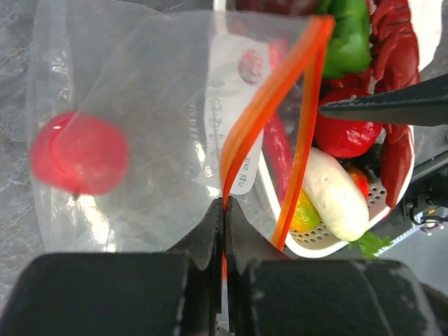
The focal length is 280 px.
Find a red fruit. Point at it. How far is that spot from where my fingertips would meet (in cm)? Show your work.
Where the fingertips would meet: at (224, 203), depth: about 14.9 cm
Red fruit: at (78, 152), depth: about 28.6 cm
Forward = object depth - fingertip depth = 28.6 - 14.9 = 13.7 cm
Right of the fingertips: about -15.5 cm
Down from the fingertips: about -3.6 cm
Distance = sqrt(forward^2 + right^2 + down^2) = sqrt(13.7^2 + (-15.5)^2 + (-3.6)^2) = 21.0 cm
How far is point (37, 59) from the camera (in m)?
0.256
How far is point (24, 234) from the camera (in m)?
0.281
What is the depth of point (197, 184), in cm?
34.9
